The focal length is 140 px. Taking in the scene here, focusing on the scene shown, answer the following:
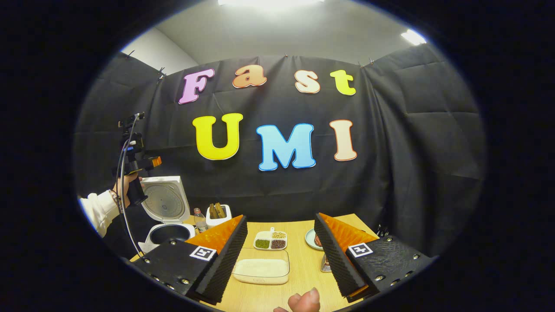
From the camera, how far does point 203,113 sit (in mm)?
785

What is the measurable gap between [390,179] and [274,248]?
0.927 m

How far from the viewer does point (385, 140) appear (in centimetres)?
82.2

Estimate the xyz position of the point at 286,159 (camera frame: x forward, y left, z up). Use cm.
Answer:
(86.7, -5.5, -0.4)

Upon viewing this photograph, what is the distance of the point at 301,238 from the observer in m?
0.589

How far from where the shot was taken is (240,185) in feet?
2.769

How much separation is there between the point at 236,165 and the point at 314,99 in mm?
718

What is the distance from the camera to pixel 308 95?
2.823 ft

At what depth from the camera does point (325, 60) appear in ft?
2.861

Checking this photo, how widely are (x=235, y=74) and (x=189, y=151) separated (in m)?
0.685

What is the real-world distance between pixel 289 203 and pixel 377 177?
0.689m

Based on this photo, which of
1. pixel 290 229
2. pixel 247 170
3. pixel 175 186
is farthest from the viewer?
pixel 247 170

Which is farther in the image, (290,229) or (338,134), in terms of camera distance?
(338,134)

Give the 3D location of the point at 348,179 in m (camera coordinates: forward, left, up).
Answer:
(0.880, -0.495, -0.162)

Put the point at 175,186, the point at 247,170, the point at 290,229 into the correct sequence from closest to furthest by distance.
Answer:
the point at 175,186
the point at 290,229
the point at 247,170

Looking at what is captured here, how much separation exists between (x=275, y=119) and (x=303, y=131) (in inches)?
7.98

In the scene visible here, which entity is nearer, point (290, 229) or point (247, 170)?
point (290, 229)

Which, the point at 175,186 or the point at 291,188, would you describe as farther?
the point at 291,188

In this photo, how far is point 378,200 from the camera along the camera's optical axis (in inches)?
32.44

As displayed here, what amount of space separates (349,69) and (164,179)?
156.7 cm

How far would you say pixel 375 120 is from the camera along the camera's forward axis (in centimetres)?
85.7

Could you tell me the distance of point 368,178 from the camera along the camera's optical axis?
0.854 meters

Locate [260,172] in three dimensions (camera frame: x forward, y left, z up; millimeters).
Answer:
(855, 106, -98)
